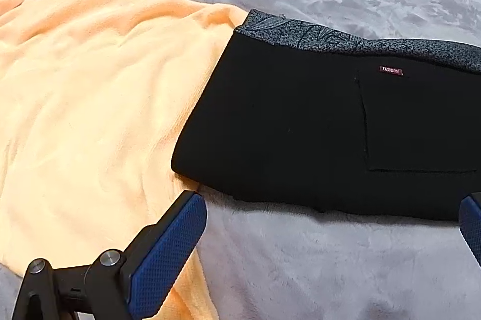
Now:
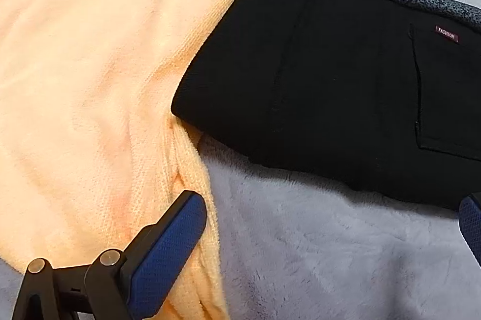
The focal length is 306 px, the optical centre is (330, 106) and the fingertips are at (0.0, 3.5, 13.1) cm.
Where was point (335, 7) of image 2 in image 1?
[289, 70]
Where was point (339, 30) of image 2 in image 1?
[293, 89]
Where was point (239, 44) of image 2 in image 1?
[215, 114]
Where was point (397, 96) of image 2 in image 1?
[346, 132]
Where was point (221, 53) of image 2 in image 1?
[203, 121]
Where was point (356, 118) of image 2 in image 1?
[311, 156]
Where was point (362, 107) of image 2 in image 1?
[315, 147]
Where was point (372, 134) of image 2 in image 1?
[326, 166]
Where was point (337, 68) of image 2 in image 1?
[293, 119]
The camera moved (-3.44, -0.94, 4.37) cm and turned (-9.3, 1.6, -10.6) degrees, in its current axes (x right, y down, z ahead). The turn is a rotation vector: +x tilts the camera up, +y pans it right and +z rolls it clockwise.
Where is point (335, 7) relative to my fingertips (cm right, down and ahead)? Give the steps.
Same point in image 1: (289, 70)
Lens distortion: small
With the camera's turn undone = (289, 70) rotated by (9.3, -1.6, 10.6) degrees = (291, 10)
Parallax in x = 291 - 335 = -44 px
Pixels from centre = 291 - 330 = -39 px
Depth = (focal length * move right - pixels from centre * move ahead) / parallax = (306 * (-3.44) - (-39) * 4.37) / (-44) = (-1052.64 - (-170.43)) / (-44) = -882.21 / (-44) = 20.1 cm
Right of the camera ~ 0.3 cm
Down from the camera ~ -6.7 cm
Offset = (right, down, depth) - fingertips = (0.3, -6.7, 20.1) - (0.0, 3.5, 13.1) = (0.3, -10.2, 7.0) cm
Would the fingertips close on that exact spot? no
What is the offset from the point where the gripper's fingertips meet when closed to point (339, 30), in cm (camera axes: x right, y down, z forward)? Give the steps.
Same point in image 1: (293, 89)
Lens distortion: small
With the camera's turn undone = (293, 89) rotated by (9.3, -1.6, 10.6) degrees = (292, 31)
Parallax in x = 292 - 339 = -47 px
Pixels from centre = 292 - 330 = -38 px
Depth = (focal length * move right - pixels from centre * move ahead) / parallax = (306 * (-3.44) - (-38) * 4.37) / (-47) = (-1052.64 - (-166.06)) / (-47) = -886.58 / (-47) = 18.9 cm
Right of the camera = (x - centre x) * depth / focal length = (339 - 330) * 18.9 / 306 = 0.6 cm
Down from the camera = (y - centre y) * depth / focal length = (30 - 106) * 18.9 / 306 = -4.7 cm
Offset = (right, down, depth) - fingertips = (0.6, -4.7, 18.9) - (0.0, 3.5, 13.1) = (0.6, -8.2, 5.8) cm
Would the fingertips close on that exact spot? no
